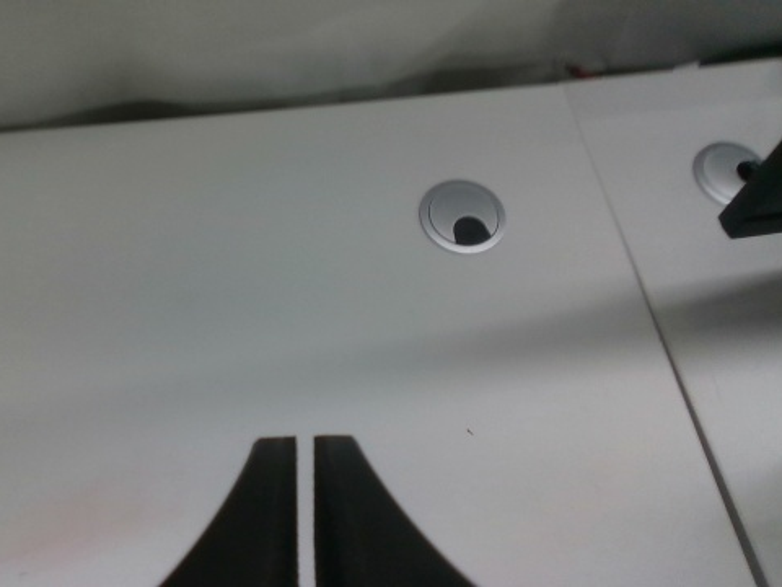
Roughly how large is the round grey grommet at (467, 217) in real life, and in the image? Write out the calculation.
Real span ≈ 5.6 cm
Edges: (421, 217), (504, 217)
Span in the image = 504 - 421 = 83 px
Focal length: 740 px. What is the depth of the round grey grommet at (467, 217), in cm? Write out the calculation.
Distance from the camera = focal length * real span / span in the image = 740 * 5.6 / 83 = 49.9 cm
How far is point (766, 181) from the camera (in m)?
0.375
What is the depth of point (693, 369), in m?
0.453
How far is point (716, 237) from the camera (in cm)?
50.0
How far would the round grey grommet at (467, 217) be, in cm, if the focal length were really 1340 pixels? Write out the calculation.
Distance from the camera = focal length * real span / span in the image = 1340 * 5.6 / 83 = 90.4 cm
